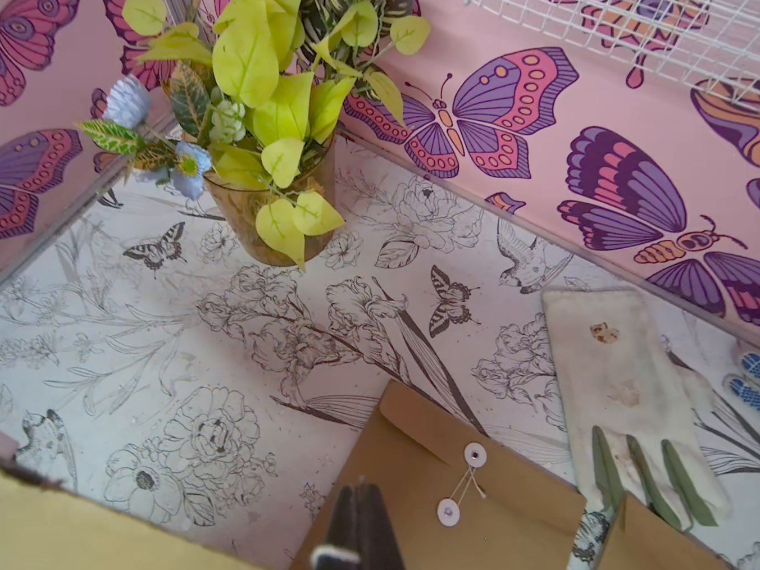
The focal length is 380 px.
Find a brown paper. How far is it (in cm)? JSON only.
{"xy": [488, 567], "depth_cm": 38.8}
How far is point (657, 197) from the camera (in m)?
0.443
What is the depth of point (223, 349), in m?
0.480
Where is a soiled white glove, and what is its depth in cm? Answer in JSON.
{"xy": [631, 399], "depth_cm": 44.5}
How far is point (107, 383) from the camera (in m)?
0.464
